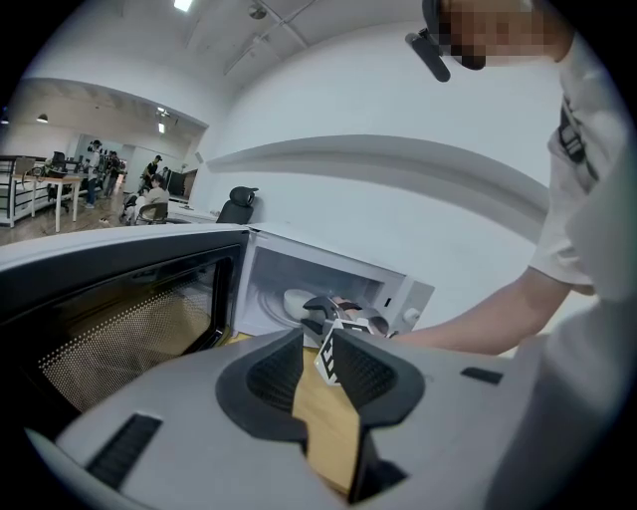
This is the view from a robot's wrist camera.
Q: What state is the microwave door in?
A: Wide open
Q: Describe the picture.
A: A wrist or gripper camera view shows black gripper jaws in front of a white microwave, with a person in a light T-shirt reaching towards it at the right and other people in a large white room behind.
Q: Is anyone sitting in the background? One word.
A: Yes
Q: How much depth separates the spot at 304,264 from the spot at 306,135? Tell me briefly.
A: About 16.4cm further away.
Q: How far from the spot at 304,264 is the bowl at 297,298? Tell me briefly.
A: Around 20.8cm.
